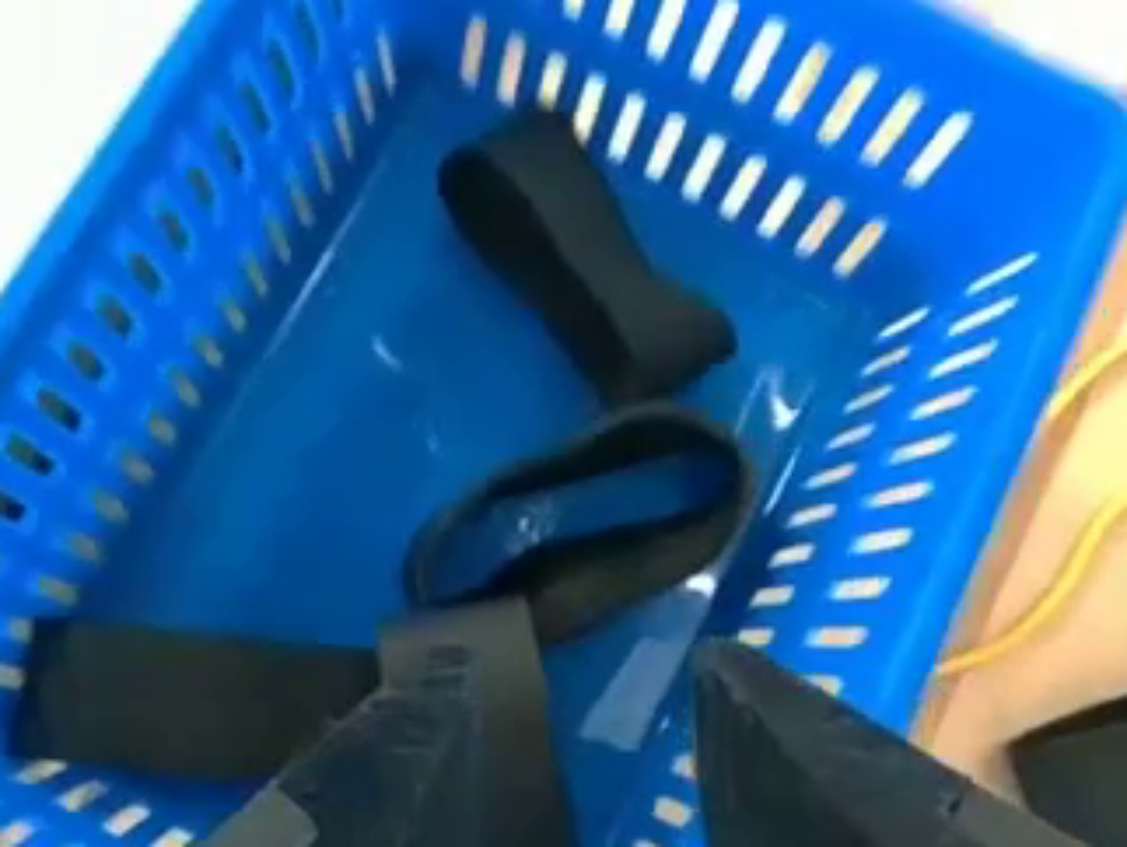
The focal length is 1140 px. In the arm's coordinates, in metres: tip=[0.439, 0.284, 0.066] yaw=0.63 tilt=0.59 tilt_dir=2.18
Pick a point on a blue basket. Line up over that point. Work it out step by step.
Blue basket: pixel (257, 369)
Going straight down, the gripper lands at: (574, 716)
Offset right in the image: about -0.048 m
Offset up in the image: about 0.056 m
Image right, in the arm's axes = (cos(yaw), sin(yaw)) = (cos(0.63), sin(0.63)) = (0.808, 0.589)
Image up, in the arm's axes = (-sin(yaw), cos(yaw)) = (-0.589, 0.808)
Move = offset right * image right + offset up * image up = -0.048 * (0.808, 0.589) + 0.056 * (-0.589, 0.808) = (-0.072, 0.017) m
Target = tip + move = (0.439, 0.284) + (-0.072, 0.017) = (0.367, 0.301) m
Length of the move = sqrt((-0.072)^2 + 0.017^2) = 0.074 m
Lined up before moving (within 0.02 m)? 0.074 >= 0.02, so no
